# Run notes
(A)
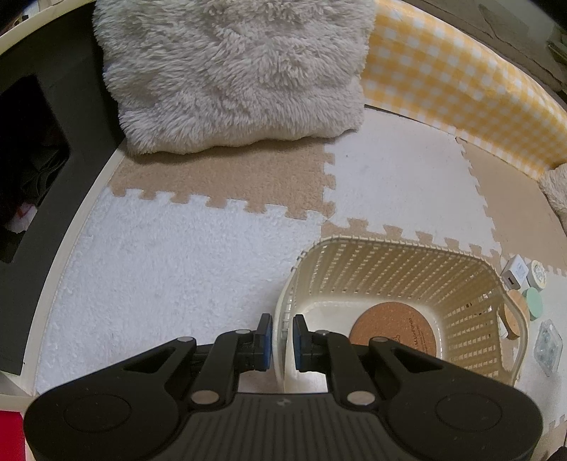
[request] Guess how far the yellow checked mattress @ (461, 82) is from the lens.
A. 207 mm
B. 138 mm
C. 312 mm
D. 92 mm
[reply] C.
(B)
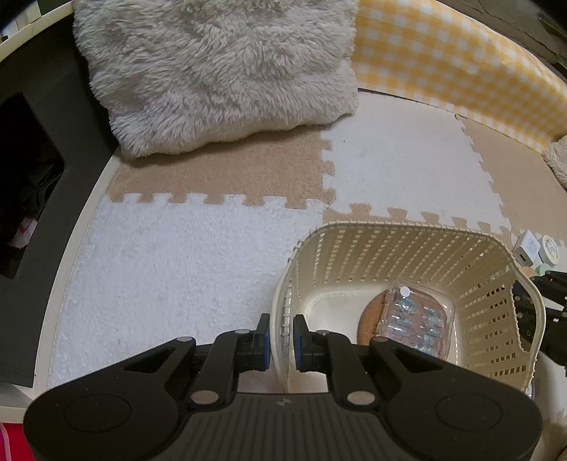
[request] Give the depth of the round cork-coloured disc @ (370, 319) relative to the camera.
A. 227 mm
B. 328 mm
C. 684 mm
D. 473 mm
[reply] A.
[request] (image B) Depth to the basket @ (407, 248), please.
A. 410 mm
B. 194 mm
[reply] B.
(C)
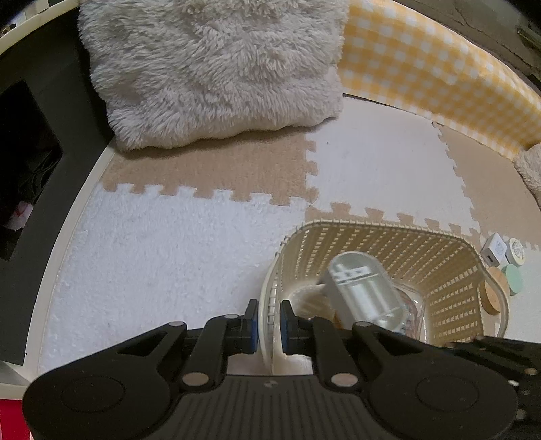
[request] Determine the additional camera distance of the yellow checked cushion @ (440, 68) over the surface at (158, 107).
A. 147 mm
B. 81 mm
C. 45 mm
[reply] C.
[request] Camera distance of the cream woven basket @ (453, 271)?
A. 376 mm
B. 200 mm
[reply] B.
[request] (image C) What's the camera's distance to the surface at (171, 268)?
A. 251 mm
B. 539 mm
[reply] A.
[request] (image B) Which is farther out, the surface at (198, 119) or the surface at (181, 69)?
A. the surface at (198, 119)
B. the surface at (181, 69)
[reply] A.
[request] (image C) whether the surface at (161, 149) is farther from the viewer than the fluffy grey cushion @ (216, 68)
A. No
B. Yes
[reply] B.
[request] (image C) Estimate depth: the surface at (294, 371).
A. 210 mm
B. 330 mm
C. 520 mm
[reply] A.
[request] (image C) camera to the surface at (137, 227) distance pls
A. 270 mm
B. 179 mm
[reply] A.
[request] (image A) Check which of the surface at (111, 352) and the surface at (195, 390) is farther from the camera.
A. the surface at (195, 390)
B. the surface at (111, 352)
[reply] B.
